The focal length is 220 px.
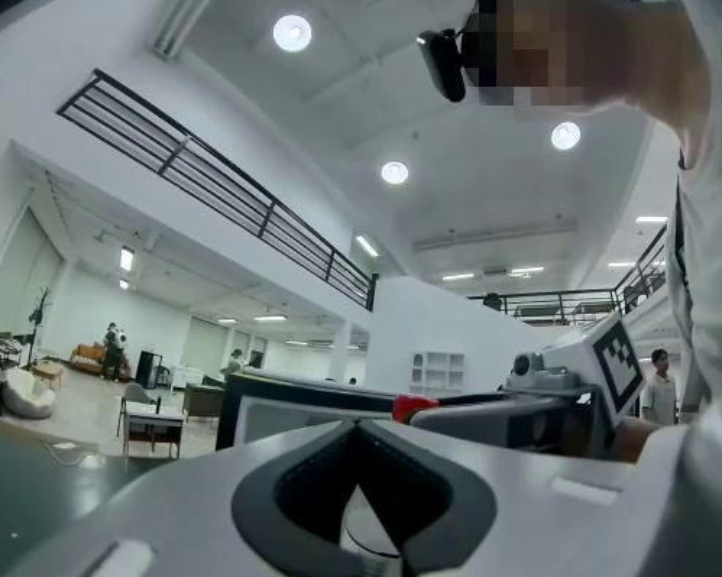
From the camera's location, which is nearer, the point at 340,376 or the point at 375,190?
the point at 340,376

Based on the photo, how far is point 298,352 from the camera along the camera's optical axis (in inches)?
293.74

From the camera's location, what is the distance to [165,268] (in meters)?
3.24

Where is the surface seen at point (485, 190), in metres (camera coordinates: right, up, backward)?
(3.140, 2.549, -4.942)

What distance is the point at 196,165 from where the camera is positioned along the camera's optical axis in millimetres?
2231

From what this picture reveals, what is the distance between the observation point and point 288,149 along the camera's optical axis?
12.135ft

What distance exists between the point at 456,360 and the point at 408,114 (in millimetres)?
4929

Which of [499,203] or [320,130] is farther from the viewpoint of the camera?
[499,203]

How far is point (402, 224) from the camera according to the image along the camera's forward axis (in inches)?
259.87

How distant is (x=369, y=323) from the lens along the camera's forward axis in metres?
5.13

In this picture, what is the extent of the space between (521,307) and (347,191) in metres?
5.29

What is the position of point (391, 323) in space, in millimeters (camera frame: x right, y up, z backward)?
(681, -770, -4778)

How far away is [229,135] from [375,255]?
5065 millimetres

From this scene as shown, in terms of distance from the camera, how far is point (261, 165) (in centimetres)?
315.8

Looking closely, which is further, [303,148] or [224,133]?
[303,148]

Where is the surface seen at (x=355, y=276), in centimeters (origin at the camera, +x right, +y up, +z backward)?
(-14.0, 28.4, -522.7)

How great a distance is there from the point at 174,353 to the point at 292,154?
243.26 inches

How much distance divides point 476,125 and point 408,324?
4.45 m

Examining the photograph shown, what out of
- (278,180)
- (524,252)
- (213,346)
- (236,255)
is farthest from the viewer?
(524,252)

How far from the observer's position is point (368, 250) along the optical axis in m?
6.79

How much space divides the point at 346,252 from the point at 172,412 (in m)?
4.36

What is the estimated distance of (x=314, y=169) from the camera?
4116 millimetres

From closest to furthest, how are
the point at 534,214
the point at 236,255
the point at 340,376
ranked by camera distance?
1. the point at 236,255
2. the point at 340,376
3. the point at 534,214
